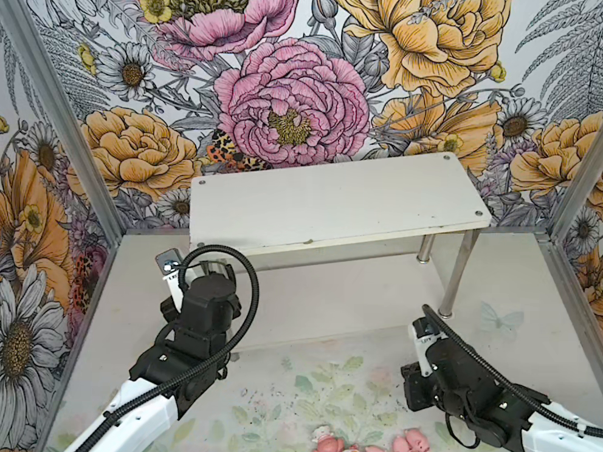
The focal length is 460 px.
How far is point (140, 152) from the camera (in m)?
1.08
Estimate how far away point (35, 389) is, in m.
0.91
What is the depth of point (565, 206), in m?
1.20
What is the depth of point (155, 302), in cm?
108.2
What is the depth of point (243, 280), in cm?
104.4
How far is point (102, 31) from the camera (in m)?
0.87
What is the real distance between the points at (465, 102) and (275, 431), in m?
0.79
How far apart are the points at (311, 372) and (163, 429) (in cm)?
47.1
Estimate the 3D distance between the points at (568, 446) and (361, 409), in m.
0.45
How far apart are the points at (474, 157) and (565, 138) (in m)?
0.21
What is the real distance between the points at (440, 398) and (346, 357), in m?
0.32
